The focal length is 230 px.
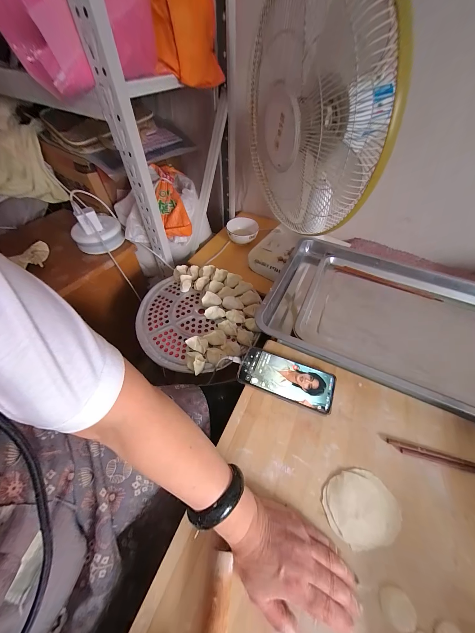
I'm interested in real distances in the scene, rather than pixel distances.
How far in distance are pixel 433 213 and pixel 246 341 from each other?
0.695m

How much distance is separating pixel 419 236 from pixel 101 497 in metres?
1.018

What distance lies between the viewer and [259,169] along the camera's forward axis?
647 mm

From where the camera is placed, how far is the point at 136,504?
324mm

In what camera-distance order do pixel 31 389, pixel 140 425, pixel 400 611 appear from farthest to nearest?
pixel 400 611
pixel 140 425
pixel 31 389

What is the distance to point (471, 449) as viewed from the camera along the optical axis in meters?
0.349

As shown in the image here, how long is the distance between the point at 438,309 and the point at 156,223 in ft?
2.433

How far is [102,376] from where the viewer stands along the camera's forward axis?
0.598 feet

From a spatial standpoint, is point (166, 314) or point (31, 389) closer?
point (31, 389)

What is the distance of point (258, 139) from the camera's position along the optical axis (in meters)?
0.649

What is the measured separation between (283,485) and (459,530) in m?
0.227

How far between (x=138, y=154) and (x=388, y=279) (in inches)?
26.56

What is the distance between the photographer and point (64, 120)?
2.298ft

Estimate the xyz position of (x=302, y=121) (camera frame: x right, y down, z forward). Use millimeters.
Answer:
(120, -361, 415)

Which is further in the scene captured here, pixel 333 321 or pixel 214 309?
pixel 214 309

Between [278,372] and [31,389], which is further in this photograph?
[278,372]

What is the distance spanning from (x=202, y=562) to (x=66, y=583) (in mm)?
150

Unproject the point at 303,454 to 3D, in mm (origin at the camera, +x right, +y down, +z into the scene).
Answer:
(100, 210, 341)

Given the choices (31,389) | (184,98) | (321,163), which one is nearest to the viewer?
(31,389)

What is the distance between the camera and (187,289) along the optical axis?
617 mm

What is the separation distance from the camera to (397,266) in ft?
1.997

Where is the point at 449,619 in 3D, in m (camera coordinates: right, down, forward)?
(0.231, 0.330, 0.245)

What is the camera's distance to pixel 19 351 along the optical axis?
0.471ft
